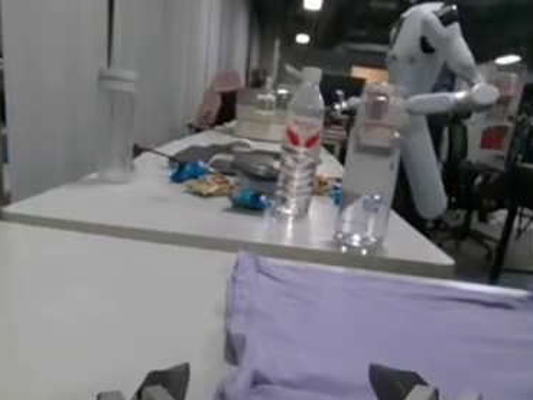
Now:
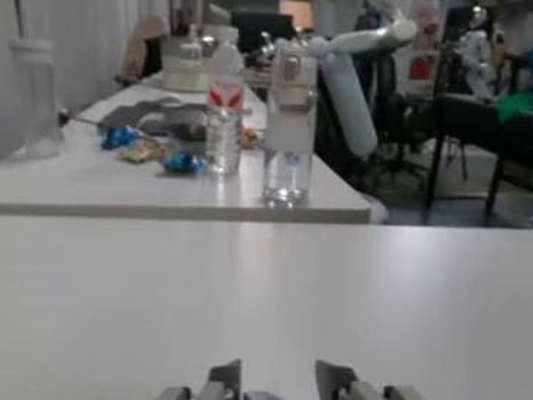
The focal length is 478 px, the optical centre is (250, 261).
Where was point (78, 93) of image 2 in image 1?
[153, 136]
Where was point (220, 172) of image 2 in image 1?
[289, 213]
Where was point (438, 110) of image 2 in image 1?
[511, 180]
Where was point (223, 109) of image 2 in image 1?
[299, 148]
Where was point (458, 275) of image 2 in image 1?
out of view
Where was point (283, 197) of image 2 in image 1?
[356, 243]
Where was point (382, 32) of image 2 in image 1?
[460, 95]
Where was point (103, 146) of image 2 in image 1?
[172, 178]
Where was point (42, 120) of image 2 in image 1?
[117, 149]
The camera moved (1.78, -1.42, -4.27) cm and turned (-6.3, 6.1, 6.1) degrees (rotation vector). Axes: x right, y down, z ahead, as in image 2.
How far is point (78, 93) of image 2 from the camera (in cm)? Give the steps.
In image 1: (153, 136)
Lens distortion: small
Corrected for the turn = (153, 136) rotated by (6.3, -6.1, -6.1) degrees = (78, 88)
Parallax in y = 88 - 93 = -5 px, too small to triangulate
Depth ≈ 376.4 cm
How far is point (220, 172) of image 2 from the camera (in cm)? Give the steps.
In image 1: (289, 213)
Lens distortion: small
Corrected for the turn = (289, 213) rotated by (6.3, -6.1, -6.1) degrees = (230, 158)
Parallax in y = 158 - 172 = -14 px
Pixels from centre = 158 - 261 = -103 px
Depth = (focal length · move down - pixels from centre · move ahead) / parallax = (478 · (-1.42) - (-103) · (-4.27)) / (-14) = (-678.76 - 439.81) / (-14) = -1118.57 / (-14) = 79.9 cm
